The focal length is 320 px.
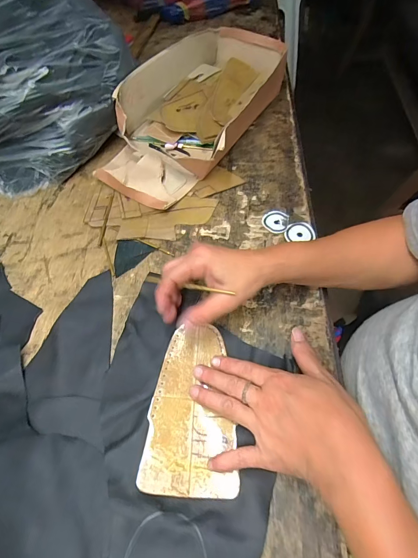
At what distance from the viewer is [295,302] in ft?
1.235

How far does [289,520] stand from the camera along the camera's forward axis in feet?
0.921

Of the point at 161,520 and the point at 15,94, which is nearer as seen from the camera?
the point at 161,520

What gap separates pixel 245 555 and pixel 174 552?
5.3 centimetres

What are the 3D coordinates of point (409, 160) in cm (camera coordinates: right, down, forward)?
(99.4, -59.3, 155.3)

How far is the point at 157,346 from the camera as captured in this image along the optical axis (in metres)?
0.353

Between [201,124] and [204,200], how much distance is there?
0.467 feet

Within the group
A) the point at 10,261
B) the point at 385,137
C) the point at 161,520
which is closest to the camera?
the point at 161,520

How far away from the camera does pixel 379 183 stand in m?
1.590

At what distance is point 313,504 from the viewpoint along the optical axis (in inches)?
11.26

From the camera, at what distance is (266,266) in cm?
31.8

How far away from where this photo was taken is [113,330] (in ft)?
1.200

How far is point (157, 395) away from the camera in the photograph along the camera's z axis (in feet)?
1.059

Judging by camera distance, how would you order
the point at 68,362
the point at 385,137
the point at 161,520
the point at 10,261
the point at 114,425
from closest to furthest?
1. the point at 161,520
2. the point at 114,425
3. the point at 68,362
4. the point at 10,261
5. the point at 385,137

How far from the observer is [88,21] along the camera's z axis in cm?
41.4

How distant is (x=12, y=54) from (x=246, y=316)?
42.4cm

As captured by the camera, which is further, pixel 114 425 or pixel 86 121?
pixel 86 121

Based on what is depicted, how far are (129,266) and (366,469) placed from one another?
30.7cm

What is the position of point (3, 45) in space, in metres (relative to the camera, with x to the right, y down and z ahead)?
(-0.248, -0.281, 0.350)

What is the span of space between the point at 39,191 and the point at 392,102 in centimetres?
157.5

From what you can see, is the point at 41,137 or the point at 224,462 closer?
the point at 224,462

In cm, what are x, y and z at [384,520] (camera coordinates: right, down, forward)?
(11.2, 15.2, 22.5)

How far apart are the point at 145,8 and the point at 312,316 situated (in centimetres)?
89.5
